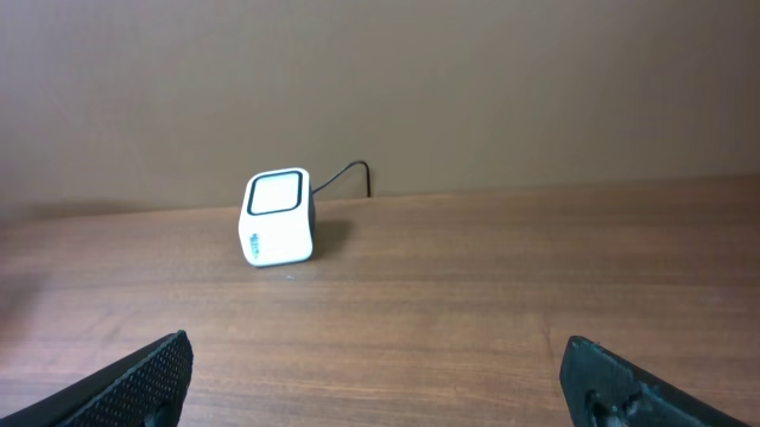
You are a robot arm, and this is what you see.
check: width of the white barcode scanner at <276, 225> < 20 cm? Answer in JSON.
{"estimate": true}
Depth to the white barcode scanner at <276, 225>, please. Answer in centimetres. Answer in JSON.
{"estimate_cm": 47.5}
